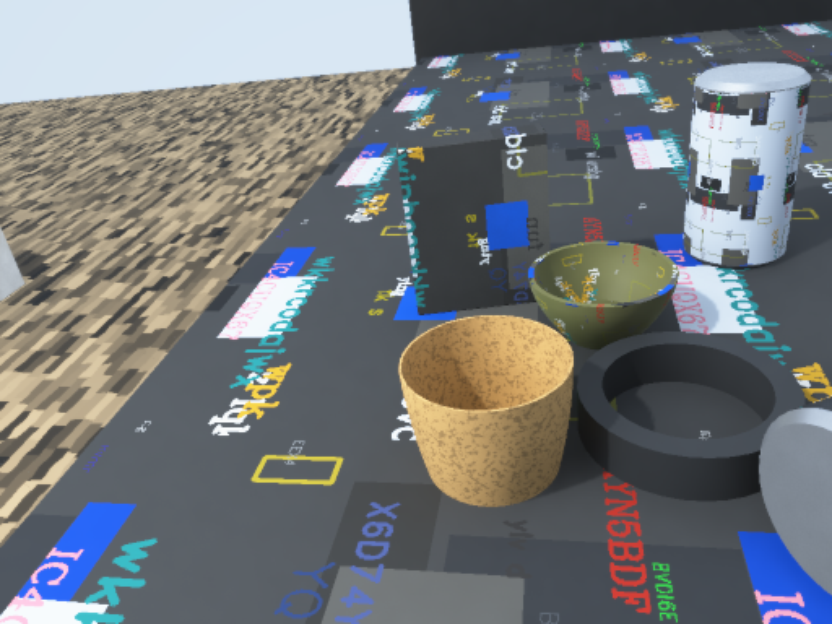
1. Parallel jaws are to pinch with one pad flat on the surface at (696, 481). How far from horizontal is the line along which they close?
Approximately 0°.
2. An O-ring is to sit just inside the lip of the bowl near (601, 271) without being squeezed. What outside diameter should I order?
Approximately 78 millimeters.
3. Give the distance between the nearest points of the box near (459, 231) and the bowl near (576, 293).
Approximately 7 millimeters.
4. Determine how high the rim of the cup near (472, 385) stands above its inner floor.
Approximately 52 millimeters.
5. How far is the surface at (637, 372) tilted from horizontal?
Approximately 90°.
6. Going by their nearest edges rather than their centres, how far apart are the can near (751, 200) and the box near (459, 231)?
Approximately 104 millimeters.
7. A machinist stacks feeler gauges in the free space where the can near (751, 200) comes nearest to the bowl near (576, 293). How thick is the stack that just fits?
Approximately 68 millimeters.
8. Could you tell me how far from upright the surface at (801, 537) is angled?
Approximately 0°.
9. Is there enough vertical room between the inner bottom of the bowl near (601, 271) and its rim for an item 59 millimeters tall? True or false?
False.
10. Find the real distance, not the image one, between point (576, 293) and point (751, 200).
Approximately 125 millimeters.
